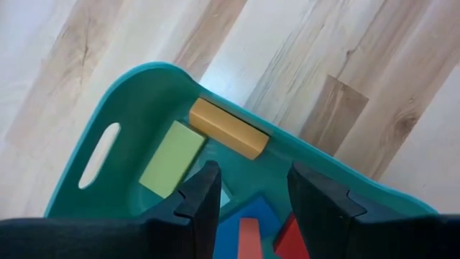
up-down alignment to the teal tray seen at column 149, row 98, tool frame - 0.9 in up.
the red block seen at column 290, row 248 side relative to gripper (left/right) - Right.
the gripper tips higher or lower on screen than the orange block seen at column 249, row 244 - Higher.
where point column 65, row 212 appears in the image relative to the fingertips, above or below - Below.
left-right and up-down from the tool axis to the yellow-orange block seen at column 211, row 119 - 1.0 in left, then 0.2 in up.
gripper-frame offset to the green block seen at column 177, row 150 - 2.1 in left, then 0.9 in down, then 3.0 in forward.
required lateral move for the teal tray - Left.
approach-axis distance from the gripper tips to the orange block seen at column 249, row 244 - 1.3 in.
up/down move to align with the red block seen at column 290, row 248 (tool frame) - 3.9 in down.
